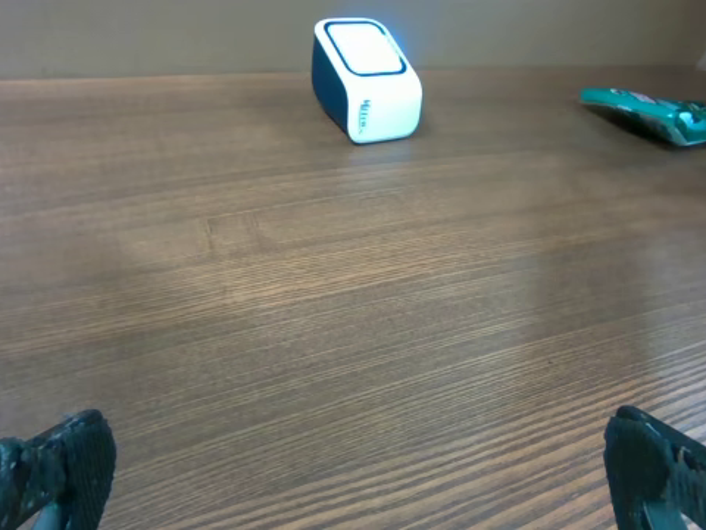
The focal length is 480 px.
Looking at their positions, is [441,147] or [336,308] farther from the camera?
[441,147]

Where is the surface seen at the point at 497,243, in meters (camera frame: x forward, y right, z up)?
(0.406, 0.124, 0.018)

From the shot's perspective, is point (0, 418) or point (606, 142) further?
point (606, 142)

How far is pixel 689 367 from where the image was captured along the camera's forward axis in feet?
1.079

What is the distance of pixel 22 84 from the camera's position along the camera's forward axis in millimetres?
505

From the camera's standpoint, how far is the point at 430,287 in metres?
0.355

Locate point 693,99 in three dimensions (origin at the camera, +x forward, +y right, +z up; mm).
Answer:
(753, 550, 267)

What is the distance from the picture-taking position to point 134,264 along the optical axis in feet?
1.104

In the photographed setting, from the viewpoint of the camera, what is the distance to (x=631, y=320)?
35.7cm

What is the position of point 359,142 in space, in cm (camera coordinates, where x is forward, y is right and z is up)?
(49.8, 0.7, 12.8)

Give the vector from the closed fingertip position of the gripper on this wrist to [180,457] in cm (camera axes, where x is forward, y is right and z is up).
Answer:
(14.6, -8.8, -6.3)

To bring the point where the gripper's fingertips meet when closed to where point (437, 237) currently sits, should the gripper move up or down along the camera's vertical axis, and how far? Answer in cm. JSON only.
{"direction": "up", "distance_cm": 5.7}

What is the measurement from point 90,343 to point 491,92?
582mm

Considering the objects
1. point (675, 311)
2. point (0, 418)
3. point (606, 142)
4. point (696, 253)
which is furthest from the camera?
point (606, 142)

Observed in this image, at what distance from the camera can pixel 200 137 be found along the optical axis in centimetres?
47.2

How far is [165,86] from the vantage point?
0.545m

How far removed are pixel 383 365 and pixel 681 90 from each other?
2.607ft

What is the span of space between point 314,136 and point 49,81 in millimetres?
295

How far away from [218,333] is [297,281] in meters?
0.069

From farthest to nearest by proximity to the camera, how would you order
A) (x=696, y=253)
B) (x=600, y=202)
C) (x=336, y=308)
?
(x=600, y=202) > (x=696, y=253) > (x=336, y=308)

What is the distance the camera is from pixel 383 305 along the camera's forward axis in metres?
0.336

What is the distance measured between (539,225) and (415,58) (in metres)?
0.364

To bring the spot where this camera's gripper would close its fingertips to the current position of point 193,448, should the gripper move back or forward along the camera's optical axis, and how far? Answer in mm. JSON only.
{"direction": "forward", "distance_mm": 150}

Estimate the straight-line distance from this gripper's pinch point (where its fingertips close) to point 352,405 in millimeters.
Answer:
186

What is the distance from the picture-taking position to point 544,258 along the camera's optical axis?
1.307ft

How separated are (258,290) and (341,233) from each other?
3.62 inches

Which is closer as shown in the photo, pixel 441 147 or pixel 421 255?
pixel 421 255
